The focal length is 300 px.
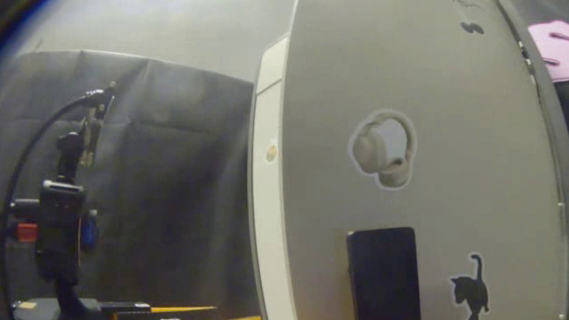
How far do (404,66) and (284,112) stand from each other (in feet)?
0.275

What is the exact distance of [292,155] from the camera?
0.141 meters

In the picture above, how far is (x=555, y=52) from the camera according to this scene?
412 mm

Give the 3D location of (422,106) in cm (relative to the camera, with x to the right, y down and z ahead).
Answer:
(7.8, -4.0, 15.8)

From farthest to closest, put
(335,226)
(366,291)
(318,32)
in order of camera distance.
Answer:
1. (318,32)
2. (335,226)
3. (366,291)

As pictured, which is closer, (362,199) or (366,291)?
(366,291)

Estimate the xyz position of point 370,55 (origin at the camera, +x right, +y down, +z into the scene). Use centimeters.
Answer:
(4.6, -7.6, 16.5)

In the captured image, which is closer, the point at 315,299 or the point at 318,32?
the point at 315,299

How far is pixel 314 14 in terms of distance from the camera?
0.172 metres

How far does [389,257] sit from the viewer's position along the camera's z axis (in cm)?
10.7

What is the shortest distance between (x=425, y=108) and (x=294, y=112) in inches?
3.09

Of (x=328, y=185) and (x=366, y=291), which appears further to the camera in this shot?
(x=328, y=185)

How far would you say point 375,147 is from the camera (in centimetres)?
14.6

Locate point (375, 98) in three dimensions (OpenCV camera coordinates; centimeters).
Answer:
(4.8, -4.1, 15.5)

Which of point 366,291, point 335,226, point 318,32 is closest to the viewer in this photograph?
point 366,291

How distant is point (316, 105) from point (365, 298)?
0.358ft

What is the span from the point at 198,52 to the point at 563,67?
94.8 cm

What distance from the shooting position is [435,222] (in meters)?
0.136

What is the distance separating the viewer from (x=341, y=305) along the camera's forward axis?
0.117m

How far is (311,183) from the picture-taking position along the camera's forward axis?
13.7cm

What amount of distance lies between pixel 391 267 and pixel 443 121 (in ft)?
0.354

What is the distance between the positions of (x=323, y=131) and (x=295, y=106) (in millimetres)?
21

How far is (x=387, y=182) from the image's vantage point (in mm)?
141
